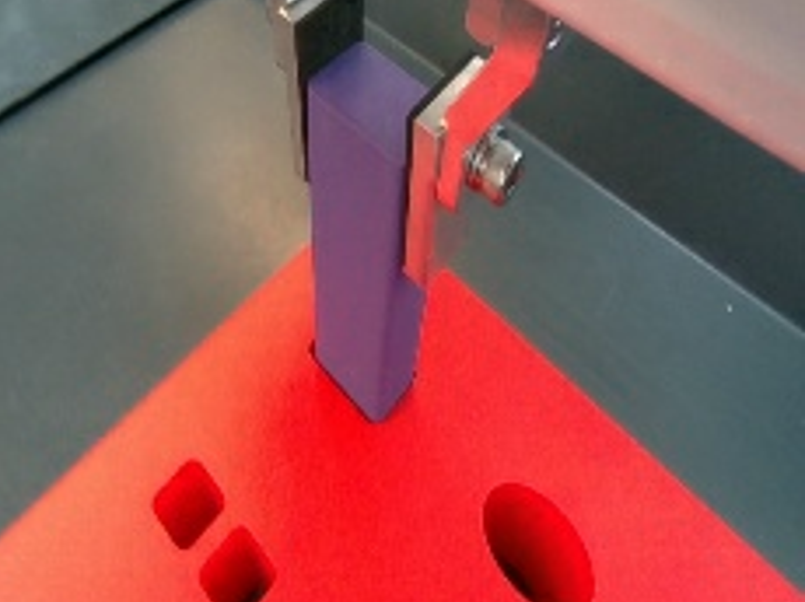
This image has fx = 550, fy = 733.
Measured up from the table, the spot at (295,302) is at 5.0 centimeters.
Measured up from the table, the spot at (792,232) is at 3.1 centimeters.
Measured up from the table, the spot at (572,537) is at 4.7 centimeters.
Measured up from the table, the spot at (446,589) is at 5.0 centimeters.
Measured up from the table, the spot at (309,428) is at 5.0 centimeters.
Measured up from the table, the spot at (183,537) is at 2.7 centimeters.
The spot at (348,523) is 5.0 centimeters above the table.
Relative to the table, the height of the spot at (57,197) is 0.0 centimeters.
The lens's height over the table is 22.0 centimeters.
